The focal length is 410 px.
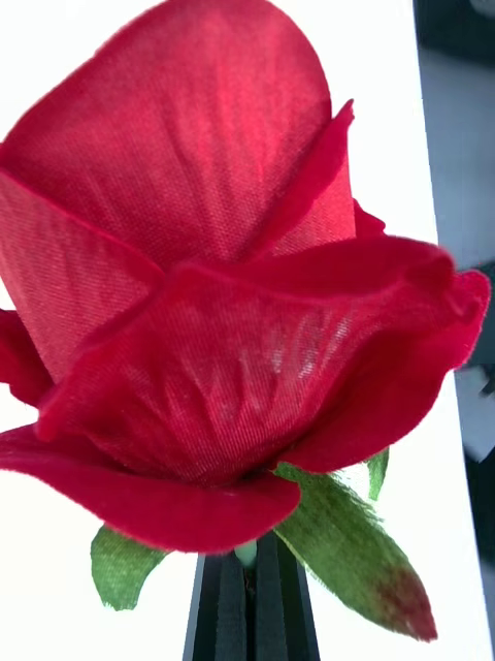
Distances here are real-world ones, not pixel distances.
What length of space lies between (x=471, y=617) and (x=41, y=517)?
253mm

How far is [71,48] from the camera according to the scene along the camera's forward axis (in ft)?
0.774

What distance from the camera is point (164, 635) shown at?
26.1cm

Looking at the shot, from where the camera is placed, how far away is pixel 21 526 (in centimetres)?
23.1

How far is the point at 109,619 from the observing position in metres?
0.249

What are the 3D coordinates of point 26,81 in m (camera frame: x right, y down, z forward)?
(-0.123, -0.143, 0.229)

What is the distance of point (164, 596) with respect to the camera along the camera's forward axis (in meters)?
0.258

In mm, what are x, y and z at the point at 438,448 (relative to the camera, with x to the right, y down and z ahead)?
(106, 63, 216)

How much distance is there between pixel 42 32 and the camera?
0.756ft

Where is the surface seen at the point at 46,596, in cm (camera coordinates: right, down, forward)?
(-11.5, 15.6, 23.6)

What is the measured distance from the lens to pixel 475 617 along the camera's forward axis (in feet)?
0.753

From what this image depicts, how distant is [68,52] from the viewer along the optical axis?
23.6 centimetres

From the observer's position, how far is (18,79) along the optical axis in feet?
0.745
